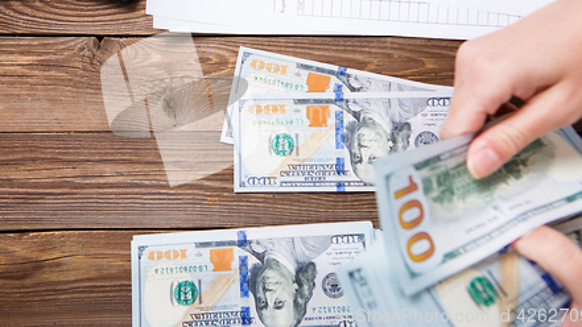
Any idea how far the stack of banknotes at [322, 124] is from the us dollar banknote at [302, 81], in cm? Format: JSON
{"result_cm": 3.3}
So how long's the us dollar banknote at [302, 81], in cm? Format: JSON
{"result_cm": 14.2}
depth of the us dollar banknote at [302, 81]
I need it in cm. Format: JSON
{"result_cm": 35.9}
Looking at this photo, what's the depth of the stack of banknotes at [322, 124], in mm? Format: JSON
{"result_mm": 360}
